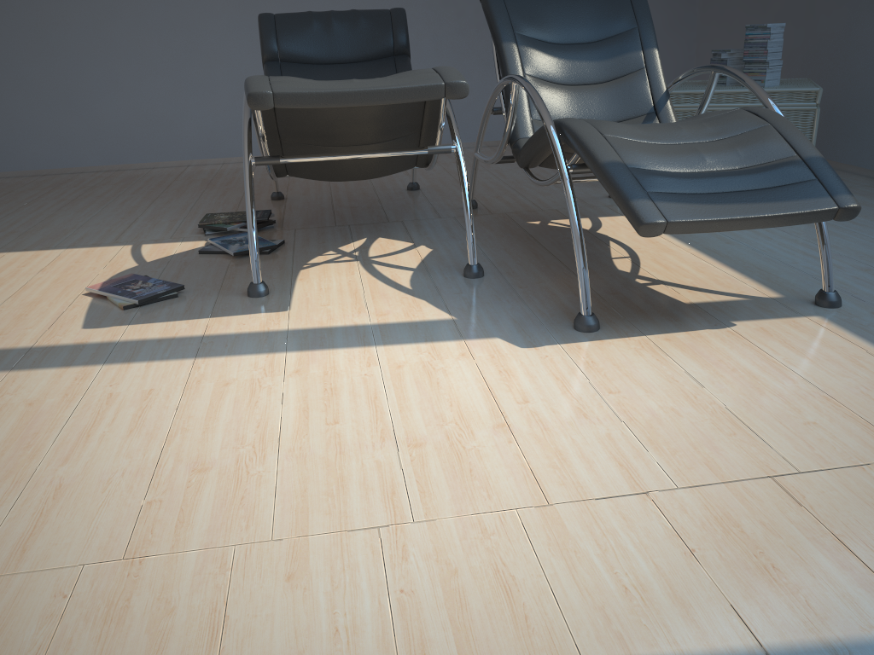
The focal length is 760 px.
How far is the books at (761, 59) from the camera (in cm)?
376.4
